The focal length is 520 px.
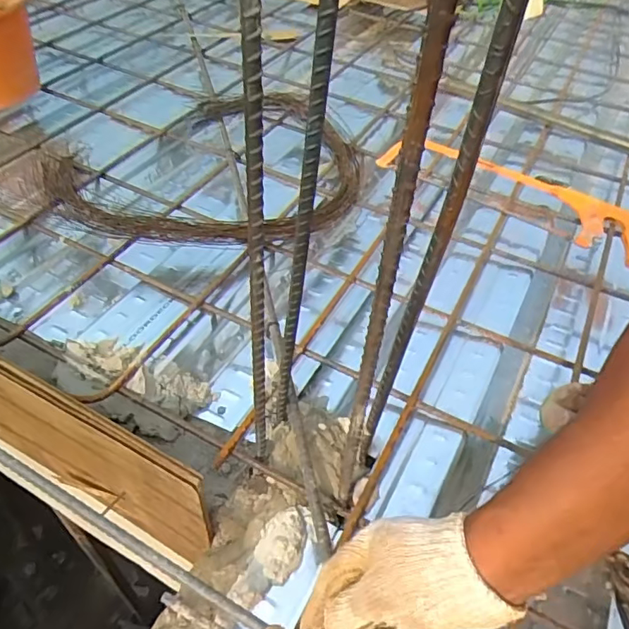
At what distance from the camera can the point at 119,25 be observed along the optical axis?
1.36 meters

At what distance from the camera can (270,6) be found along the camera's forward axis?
1519 mm

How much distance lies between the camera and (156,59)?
1340mm

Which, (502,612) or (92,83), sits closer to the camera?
(502,612)

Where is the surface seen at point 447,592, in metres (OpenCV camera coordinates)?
(0.079, 0.165, 0.310)

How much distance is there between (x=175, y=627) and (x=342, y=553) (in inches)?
7.59

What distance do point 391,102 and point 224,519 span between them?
88.9 centimetres

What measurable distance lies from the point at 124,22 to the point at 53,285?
95.1 cm

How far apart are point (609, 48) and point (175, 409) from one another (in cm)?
150.5

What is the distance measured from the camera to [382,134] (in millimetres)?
1008

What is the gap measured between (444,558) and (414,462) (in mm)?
242

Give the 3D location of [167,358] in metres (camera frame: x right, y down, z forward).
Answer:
(-0.176, 0.053, 0.626)

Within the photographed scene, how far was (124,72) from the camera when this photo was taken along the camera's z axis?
1192mm

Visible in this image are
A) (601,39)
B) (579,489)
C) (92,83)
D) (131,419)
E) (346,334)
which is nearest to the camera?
(579,489)

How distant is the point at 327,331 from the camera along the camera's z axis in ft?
2.58

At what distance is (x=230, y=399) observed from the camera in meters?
0.64

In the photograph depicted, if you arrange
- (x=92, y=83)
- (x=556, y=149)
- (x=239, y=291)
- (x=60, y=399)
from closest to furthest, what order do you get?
(x=60, y=399) < (x=239, y=291) < (x=556, y=149) < (x=92, y=83)

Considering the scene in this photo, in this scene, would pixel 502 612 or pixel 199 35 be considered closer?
pixel 502 612

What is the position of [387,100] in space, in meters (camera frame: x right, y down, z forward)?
(0.155, -0.456, 1.116)

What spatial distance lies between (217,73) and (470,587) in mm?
1180

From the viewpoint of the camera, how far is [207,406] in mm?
634

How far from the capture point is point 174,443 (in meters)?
0.60

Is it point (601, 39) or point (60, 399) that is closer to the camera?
point (60, 399)
